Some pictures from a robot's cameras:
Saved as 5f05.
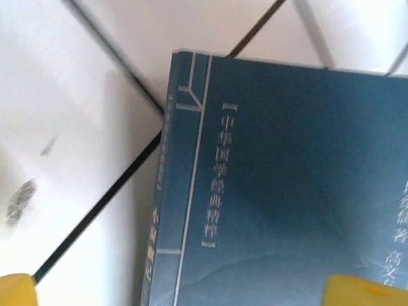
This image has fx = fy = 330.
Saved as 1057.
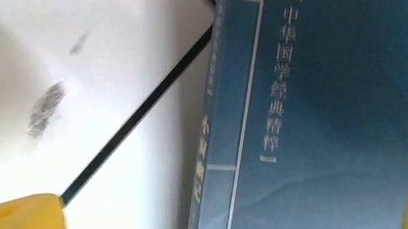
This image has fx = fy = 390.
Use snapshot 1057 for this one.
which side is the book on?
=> Right.
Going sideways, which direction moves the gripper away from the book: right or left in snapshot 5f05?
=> Left.
